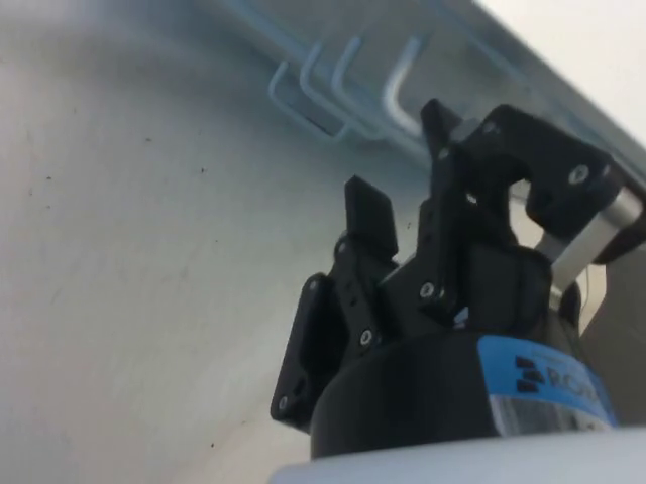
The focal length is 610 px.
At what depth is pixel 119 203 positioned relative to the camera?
1.592ft

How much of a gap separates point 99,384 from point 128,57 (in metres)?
0.27

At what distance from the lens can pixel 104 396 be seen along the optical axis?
0.52 metres

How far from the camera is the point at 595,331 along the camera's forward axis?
63.5 centimetres

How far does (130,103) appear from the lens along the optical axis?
469mm

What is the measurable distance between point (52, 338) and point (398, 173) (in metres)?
0.32

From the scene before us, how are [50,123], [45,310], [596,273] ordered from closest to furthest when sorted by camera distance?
1. [50,123]
2. [45,310]
3. [596,273]

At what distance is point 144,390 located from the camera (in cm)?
53.1

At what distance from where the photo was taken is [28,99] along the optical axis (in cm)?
45.1

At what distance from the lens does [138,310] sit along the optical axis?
0.51m

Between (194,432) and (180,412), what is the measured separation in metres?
0.02

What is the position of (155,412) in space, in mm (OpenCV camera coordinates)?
(-148, 140, 539)

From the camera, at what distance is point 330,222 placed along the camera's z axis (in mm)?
534

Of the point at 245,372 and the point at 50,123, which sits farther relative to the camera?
the point at 245,372

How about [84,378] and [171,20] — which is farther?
[84,378]

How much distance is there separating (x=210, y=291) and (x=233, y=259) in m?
0.03

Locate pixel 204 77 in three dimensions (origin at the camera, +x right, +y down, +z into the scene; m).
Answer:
(-0.094, -0.136, 0.477)

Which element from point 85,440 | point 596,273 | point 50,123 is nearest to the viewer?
point 50,123

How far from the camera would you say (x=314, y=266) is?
541 millimetres

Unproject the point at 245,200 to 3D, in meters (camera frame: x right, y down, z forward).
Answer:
(-0.066, -0.044, 0.510)

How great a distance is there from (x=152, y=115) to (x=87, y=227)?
0.334ft

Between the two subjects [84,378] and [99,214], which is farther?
[84,378]

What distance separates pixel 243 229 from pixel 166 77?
5.26 inches
